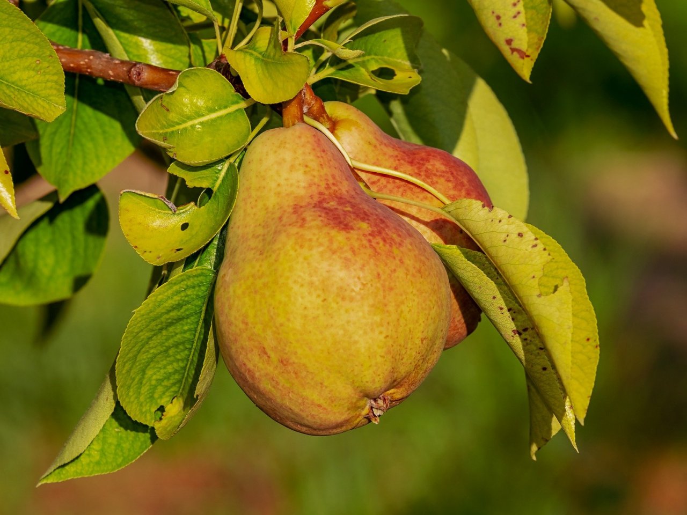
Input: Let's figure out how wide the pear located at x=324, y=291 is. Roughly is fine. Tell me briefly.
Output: It measures about 6cm.
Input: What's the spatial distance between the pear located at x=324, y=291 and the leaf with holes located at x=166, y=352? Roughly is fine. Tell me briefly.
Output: Roughly 6cm.
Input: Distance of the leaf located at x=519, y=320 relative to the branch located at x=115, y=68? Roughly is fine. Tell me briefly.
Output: Around 15cm, point to point.
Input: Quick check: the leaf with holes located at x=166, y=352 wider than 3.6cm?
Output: No
